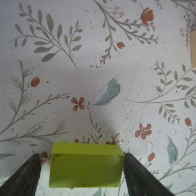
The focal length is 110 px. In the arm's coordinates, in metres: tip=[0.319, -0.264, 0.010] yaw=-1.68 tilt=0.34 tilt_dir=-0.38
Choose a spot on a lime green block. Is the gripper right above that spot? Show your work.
Lime green block: pixel (84, 169)
Going straight down, the gripper lands at: (82, 160)
Gap right in the image ≈ 0.001 m
Gap up in the image ≈ -0.003 m
Image right, in the arm's axes = (cos(yaw), sin(yaw)) = (cos(-1.68), sin(-1.68)) = (-0.109, -0.994)
Image up, in the arm's axes = (-sin(yaw), cos(yaw)) = (0.994, -0.109)
Move = gap right * image right + gap up * image up = 0.001 * (-0.109, -0.994) + (-0.003) * (0.994, -0.109) = (-0.003, -0.001) m
Target = tip + move = (0.319, -0.264) + (-0.003, -0.001) = (0.316, -0.265) m
Distance to move = sqrt((-0.003)^2 + (-0.001)^2) = 0.003 m
Lined up (within 0.02 m)? 0.003 < 0.02, so yes
